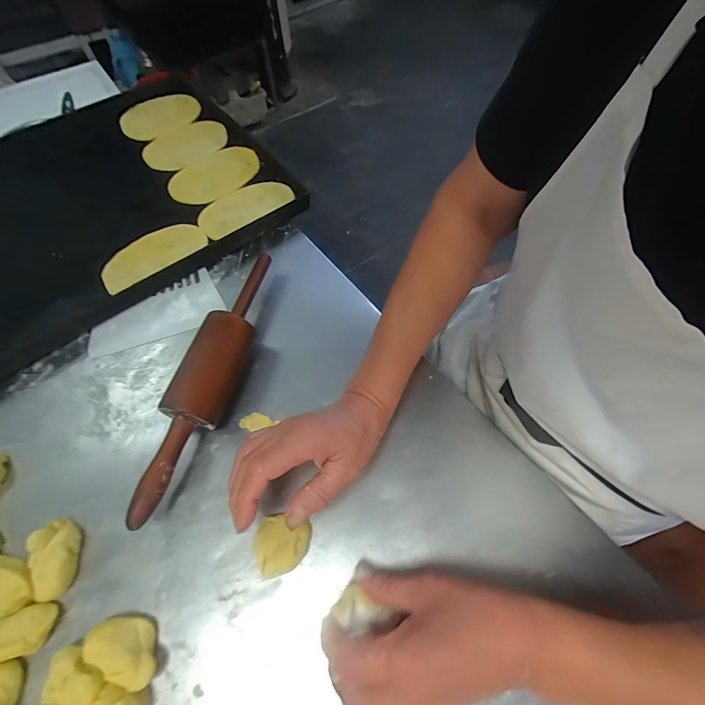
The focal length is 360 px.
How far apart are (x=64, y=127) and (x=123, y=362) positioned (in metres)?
0.409

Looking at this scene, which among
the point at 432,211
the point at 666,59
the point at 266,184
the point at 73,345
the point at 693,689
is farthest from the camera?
the point at 266,184

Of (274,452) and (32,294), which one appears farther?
(32,294)

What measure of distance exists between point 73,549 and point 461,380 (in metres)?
0.457

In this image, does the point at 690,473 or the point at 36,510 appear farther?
the point at 36,510

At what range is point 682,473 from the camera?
0.755ft

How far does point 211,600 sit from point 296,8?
7.177 feet

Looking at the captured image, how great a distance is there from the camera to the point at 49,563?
0.317 m

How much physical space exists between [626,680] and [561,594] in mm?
79

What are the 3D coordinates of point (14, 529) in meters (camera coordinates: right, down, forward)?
(-0.317, 0.165, 0.343)

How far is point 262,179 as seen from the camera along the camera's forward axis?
1.820 feet

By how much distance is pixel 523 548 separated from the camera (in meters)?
0.334

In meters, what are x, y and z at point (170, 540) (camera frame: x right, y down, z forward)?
(-0.170, 0.175, 0.341)

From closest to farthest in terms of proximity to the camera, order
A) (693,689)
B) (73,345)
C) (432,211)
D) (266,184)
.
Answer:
(693,689) → (432,211) → (73,345) → (266,184)

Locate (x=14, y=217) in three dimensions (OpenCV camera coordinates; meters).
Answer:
(-0.490, -0.196, 0.519)

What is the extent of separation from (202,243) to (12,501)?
35.1cm

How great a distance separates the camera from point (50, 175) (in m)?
0.518

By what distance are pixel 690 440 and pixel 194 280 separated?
1.662 ft

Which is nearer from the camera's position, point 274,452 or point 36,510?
point 274,452

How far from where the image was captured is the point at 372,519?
1.151ft

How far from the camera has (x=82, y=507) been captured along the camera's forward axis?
352 mm

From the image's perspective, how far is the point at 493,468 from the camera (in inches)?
15.12

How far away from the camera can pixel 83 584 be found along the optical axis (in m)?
0.326
